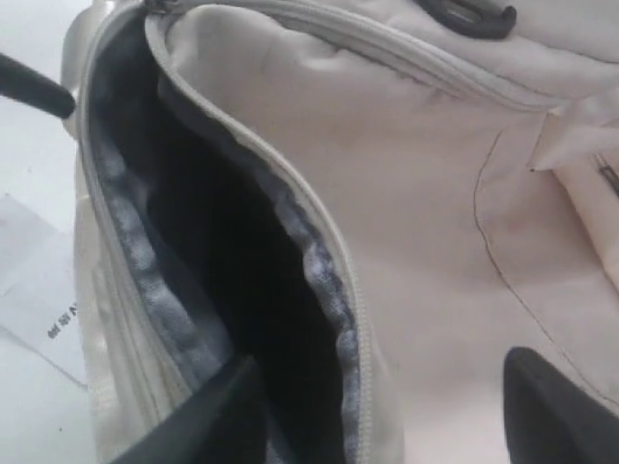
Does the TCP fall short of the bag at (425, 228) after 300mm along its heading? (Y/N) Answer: N
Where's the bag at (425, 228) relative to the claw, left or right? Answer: right
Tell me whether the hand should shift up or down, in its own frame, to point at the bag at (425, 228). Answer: down
